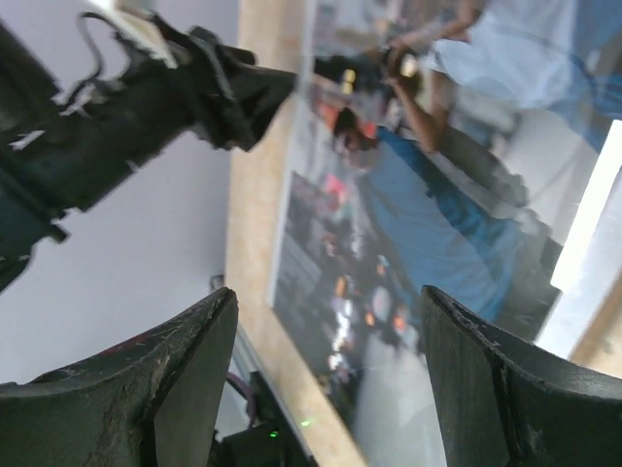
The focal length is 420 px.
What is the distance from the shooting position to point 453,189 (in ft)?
0.74

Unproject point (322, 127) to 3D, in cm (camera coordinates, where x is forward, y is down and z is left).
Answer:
(34.3, -8.6, -1.0)

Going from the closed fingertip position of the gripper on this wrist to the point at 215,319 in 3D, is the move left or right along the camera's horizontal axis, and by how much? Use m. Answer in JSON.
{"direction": "left", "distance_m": 0.033}

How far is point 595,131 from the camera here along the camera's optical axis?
0.514ft

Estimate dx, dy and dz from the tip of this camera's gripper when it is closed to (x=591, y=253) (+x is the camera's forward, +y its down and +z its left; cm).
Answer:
(1.4, -1.3, -10.8)

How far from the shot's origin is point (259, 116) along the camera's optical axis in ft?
1.14

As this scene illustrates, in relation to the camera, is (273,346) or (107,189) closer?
(107,189)

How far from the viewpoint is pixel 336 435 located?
372mm

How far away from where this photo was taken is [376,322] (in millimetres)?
299

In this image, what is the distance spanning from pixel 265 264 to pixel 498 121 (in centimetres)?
33.9

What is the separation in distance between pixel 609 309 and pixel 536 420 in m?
0.13

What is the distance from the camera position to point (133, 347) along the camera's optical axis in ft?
0.30

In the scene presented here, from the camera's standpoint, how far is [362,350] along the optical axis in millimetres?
317

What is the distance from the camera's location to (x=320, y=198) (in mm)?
356

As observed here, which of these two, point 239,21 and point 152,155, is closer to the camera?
point 152,155

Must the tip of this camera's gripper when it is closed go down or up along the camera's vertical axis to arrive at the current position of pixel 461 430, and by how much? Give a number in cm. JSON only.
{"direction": "down", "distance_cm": 2.6}

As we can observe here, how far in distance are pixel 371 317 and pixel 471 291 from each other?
99 mm

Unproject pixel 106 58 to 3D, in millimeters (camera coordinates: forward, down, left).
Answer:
(515, -208, 242)

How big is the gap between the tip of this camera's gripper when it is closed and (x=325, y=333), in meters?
0.23

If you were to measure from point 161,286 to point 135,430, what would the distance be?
2.121ft

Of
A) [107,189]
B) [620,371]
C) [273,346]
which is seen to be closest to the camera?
[620,371]

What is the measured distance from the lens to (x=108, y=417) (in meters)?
0.07

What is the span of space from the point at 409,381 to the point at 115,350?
220 mm

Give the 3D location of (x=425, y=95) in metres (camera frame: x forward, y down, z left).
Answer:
(0.237, -0.079, -0.066)

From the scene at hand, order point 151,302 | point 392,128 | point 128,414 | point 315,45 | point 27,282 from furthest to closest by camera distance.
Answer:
point 151,302 → point 27,282 → point 315,45 → point 392,128 → point 128,414

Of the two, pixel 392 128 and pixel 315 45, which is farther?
pixel 315 45

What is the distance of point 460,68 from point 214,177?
0.48m
